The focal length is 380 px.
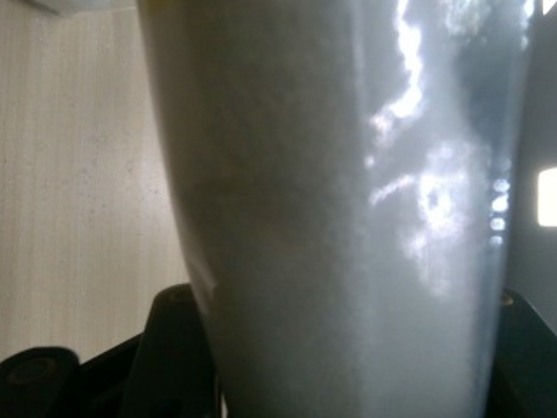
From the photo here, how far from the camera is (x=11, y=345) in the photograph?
17.0cm

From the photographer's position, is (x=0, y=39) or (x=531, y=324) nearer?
(x=531, y=324)

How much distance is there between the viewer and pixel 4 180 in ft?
0.533

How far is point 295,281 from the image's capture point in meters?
0.059

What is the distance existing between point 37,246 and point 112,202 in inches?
2.23

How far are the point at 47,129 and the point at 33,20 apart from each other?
49 mm

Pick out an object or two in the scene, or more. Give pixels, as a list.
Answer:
- bag (348, 201)

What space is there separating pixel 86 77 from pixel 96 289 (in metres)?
0.119

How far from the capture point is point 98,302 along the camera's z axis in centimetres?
22.4

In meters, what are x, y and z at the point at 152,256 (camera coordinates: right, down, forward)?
(-0.092, 0.035, 0.276)

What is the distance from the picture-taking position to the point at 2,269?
164 millimetres

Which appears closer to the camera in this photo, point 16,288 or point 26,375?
point 26,375

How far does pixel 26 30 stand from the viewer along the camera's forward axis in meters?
0.168

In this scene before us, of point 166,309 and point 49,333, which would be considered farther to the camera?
point 49,333

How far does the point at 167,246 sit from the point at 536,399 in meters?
0.271

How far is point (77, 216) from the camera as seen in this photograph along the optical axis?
20.4 cm

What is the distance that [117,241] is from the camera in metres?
0.236

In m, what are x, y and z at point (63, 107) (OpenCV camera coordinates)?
(-0.108, -0.051, 0.190)
